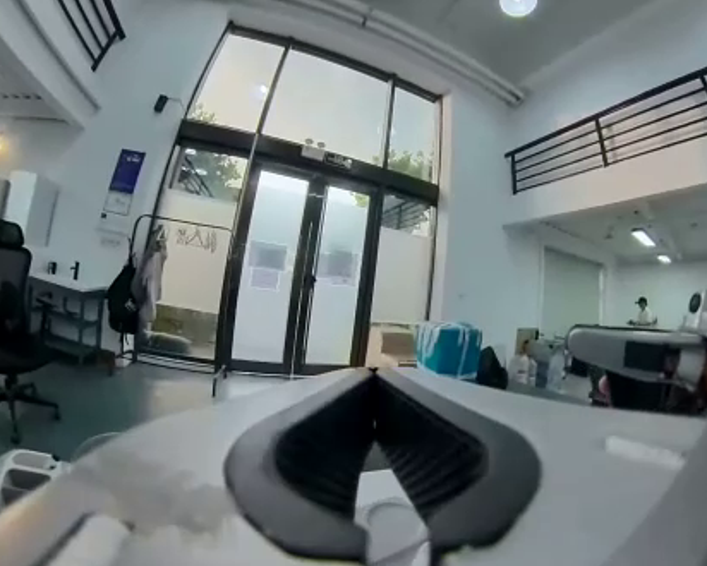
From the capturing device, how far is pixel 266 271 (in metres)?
2.757

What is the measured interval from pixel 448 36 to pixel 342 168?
3.008 metres

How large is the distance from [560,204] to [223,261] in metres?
4.098

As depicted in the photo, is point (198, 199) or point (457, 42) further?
point (457, 42)

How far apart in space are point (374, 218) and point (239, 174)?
1.676 metres

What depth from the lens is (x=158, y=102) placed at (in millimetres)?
1950

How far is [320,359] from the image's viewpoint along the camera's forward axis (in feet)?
9.840

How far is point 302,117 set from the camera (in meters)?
2.753

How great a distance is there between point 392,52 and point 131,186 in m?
3.635

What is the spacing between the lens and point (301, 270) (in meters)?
2.881

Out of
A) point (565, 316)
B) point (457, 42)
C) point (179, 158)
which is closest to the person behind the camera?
point (179, 158)

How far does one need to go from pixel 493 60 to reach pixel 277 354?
5.580 meters

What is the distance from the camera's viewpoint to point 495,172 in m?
3.474

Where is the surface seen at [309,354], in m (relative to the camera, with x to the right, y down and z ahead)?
(-0.496, 0.815, 2.956)

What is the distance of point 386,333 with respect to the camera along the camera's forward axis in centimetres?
276.7

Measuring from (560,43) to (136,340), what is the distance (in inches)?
270.30

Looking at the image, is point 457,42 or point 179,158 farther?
point 457,42

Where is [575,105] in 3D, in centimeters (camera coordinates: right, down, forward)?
(311.3, -235.9, 236.2)

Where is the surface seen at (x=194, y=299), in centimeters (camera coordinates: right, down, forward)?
(-161.7, 20.5, 247.1)

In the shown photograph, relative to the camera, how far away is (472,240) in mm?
3371

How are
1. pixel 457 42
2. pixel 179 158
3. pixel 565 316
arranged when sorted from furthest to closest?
pixel 565 316
pixel 457 42
pixel 179 158

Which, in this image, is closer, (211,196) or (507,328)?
(211,196)

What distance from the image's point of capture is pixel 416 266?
3.398m
